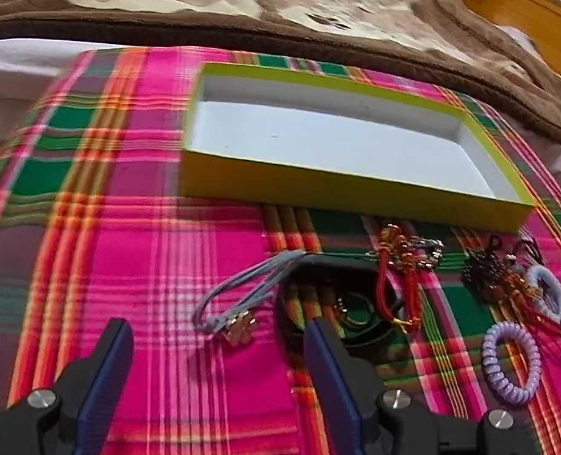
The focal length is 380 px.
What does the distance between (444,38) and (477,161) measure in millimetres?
1111

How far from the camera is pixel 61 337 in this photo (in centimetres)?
14.4

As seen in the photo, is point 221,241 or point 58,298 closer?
point 58,298

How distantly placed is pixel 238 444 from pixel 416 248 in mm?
157

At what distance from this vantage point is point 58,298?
0.516ft

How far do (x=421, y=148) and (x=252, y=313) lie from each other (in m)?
0.25

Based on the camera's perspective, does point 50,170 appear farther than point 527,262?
No

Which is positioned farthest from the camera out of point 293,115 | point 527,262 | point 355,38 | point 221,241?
point 355,38

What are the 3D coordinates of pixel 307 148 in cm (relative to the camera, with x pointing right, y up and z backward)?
(2.2, 6.1, -28.8)

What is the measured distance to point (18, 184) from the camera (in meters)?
0.20

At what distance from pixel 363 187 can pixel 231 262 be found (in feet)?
0.31

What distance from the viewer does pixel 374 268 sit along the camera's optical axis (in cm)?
19.2

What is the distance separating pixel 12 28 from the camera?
0.44 metres

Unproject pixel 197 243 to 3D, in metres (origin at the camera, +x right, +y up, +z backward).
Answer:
(-0.045, -0.009, -0.202)

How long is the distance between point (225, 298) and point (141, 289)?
4.2cm

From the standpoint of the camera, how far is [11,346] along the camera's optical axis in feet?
0.43

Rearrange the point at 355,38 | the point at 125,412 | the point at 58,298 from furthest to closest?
the point at 355,38, the point at 58,298, the point at 125,412

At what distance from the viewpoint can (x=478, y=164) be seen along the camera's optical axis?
0.34m

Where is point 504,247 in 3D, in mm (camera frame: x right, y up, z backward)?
(182, -15, -263)

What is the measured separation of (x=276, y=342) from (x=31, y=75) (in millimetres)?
519

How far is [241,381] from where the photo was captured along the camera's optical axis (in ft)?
0.51

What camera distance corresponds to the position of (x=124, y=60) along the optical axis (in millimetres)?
357

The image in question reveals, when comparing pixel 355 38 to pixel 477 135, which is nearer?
pixel 477 135
